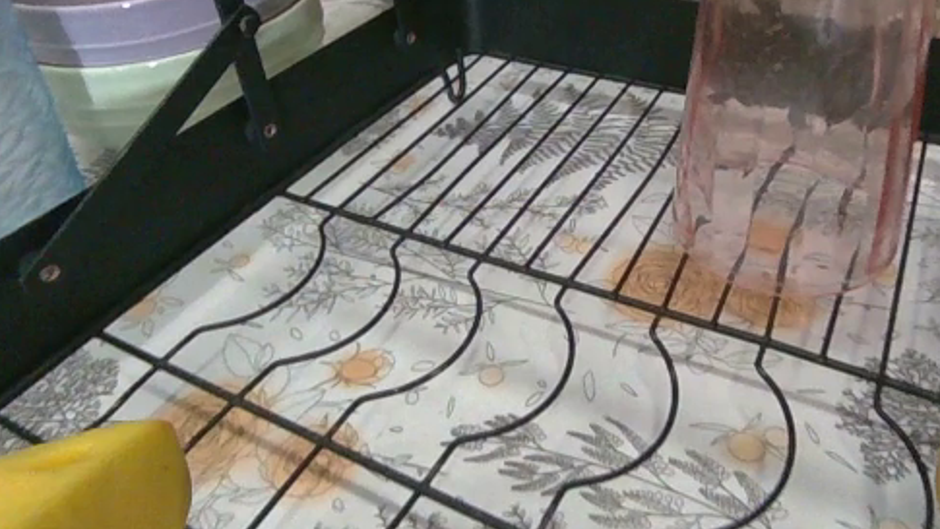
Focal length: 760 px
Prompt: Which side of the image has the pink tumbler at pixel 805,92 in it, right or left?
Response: Right.

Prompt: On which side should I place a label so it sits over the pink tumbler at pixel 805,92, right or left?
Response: Right.

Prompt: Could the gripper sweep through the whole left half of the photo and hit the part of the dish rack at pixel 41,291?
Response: Yes.

